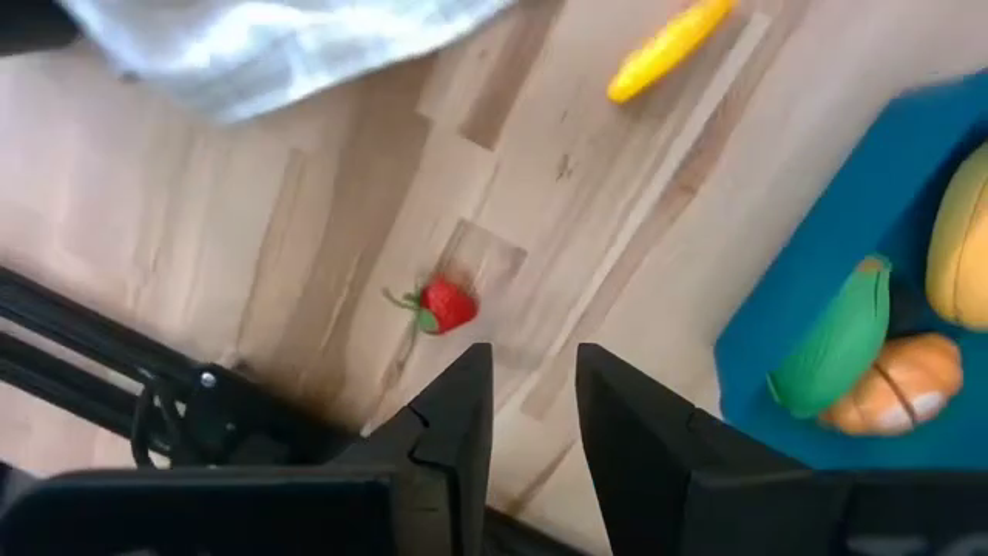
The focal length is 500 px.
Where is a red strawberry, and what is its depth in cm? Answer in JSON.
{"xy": [440, 303], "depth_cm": 27.3}
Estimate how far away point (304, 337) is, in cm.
32.3
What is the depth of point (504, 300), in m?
0.294
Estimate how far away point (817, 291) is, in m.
0.214
